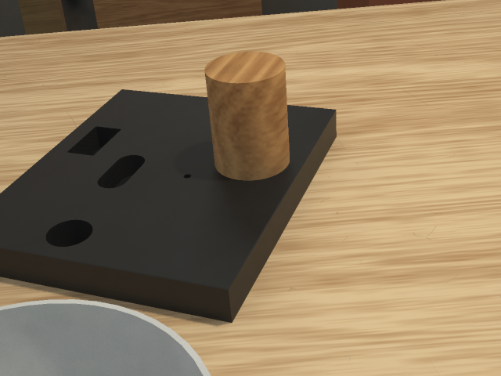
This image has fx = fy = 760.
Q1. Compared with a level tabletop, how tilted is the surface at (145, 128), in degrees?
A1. 0°

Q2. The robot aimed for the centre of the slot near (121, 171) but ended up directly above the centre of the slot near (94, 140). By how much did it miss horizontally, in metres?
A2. 0.050 metres

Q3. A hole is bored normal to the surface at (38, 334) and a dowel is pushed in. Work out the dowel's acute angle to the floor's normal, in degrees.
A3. 78°

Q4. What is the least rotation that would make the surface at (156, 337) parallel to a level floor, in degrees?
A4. 84°

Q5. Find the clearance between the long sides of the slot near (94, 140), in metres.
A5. 0.020 metres

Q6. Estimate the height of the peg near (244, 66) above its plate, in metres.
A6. 0.062 metres

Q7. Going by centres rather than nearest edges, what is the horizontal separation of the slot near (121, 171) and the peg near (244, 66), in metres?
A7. 0.081 metres

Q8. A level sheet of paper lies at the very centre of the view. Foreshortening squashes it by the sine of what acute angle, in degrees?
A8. 32°

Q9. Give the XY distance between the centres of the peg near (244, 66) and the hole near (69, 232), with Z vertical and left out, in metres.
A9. 0.120 metres

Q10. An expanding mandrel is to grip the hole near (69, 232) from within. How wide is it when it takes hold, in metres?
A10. 0.026 metres

